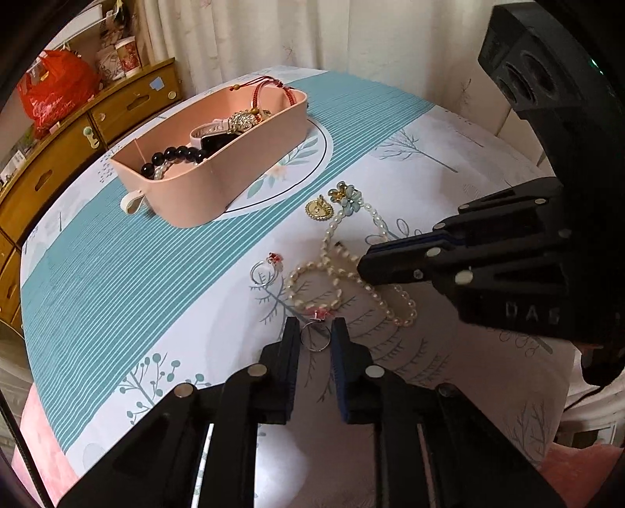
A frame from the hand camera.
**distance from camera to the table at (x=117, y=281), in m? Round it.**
I'd say 0.14 meters.

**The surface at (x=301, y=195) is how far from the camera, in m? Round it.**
0.18 meters.

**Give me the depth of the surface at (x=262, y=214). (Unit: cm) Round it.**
17 centimeters or so.

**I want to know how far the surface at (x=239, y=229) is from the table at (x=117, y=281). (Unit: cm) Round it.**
The distance is about 11 centimeters.

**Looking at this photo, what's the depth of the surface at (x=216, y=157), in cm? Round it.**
Estimated at 14 centimeters.

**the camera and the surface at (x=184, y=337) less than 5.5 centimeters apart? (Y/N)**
N

